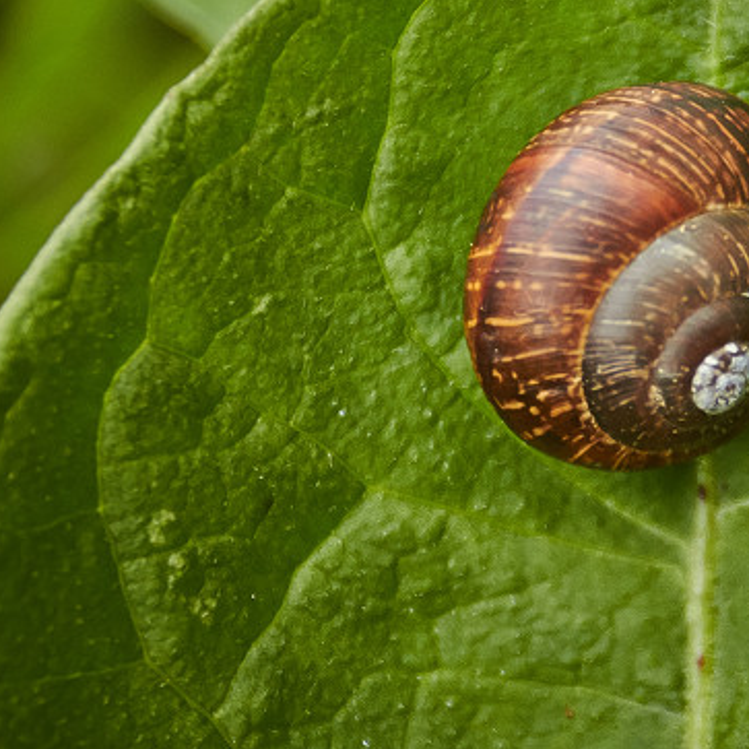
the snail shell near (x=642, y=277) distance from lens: 11.6cm.
